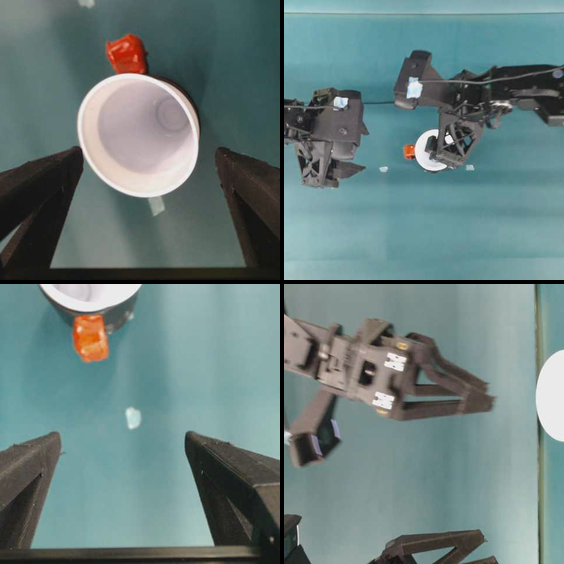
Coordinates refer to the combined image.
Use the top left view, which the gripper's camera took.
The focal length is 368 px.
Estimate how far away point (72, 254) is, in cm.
35.0
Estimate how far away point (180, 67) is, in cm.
30.5
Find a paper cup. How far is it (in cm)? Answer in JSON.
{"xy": [138, 132], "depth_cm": 28.5}
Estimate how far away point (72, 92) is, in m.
0.314
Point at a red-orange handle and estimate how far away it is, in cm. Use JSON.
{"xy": [127, 53], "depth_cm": 23.8}
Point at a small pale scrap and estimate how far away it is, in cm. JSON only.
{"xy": [156, 206], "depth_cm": 33.4}
